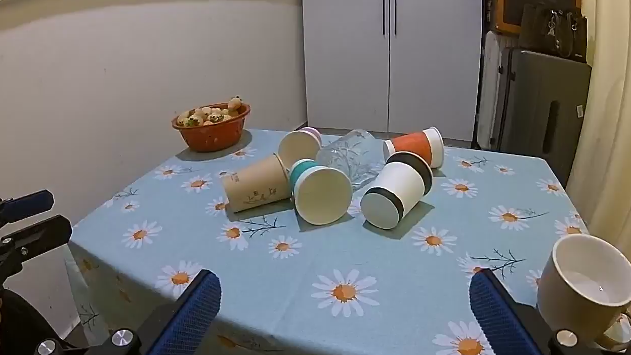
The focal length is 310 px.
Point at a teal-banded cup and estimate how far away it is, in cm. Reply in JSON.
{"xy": [322, 191], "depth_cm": 38.5}
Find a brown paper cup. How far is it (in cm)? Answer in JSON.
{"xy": [260, 184], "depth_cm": 41.1}
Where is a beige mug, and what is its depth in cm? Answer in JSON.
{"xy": [587, 284], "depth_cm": 24.4}
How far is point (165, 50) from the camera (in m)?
0.803
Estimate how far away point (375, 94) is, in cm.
173.0
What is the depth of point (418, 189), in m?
0.394
